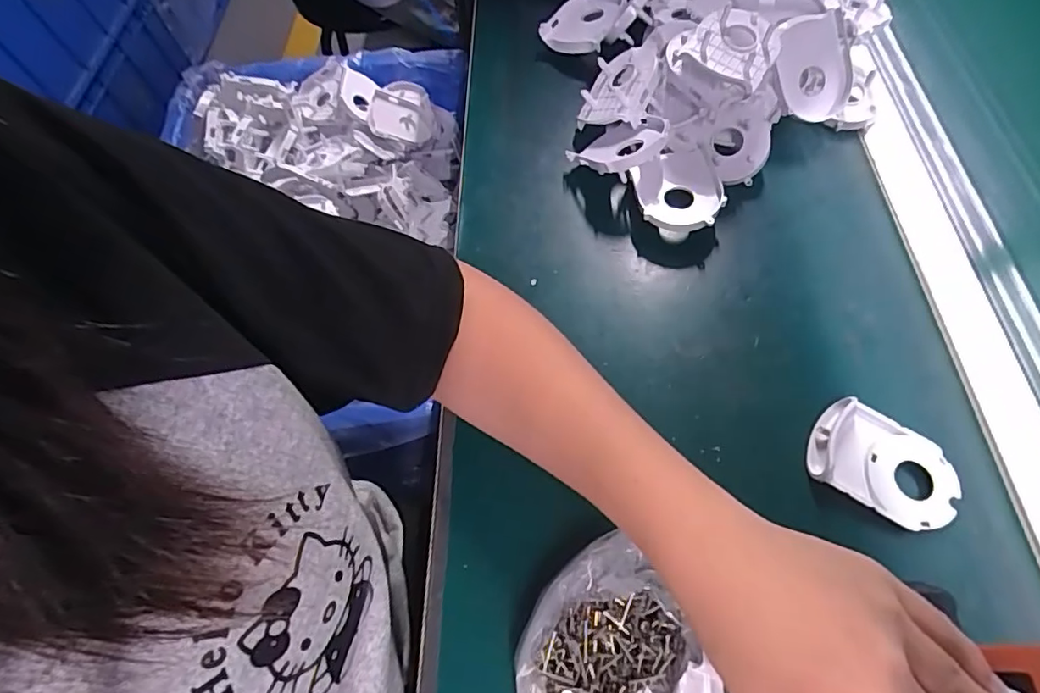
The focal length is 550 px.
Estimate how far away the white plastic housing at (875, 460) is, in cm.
33.6
